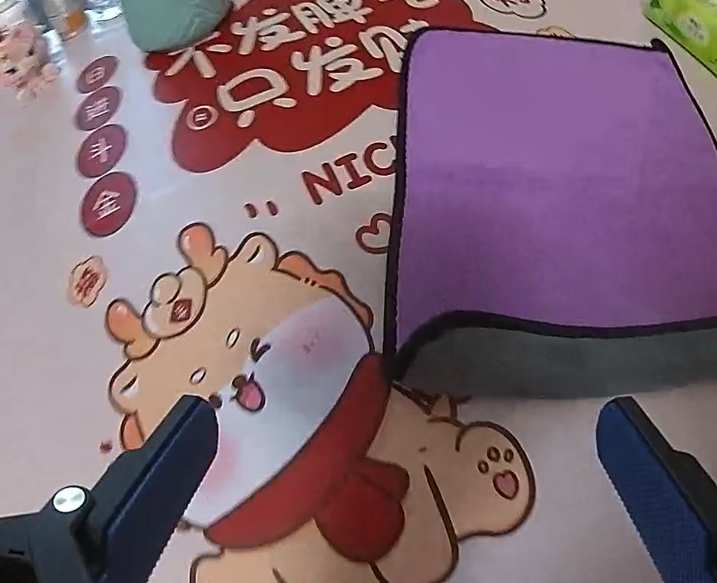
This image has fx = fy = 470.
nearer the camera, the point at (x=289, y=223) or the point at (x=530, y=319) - The point at (x=530, y=319).
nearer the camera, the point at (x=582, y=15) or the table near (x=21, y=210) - The table near (x=21, y=210).
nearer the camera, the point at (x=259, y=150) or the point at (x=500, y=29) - The point at (x=259, y=150).
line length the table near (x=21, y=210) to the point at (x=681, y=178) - 56.7 centimeters.
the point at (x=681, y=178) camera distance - 30.7 centimeters.
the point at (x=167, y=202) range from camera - 33.1 centimeters.
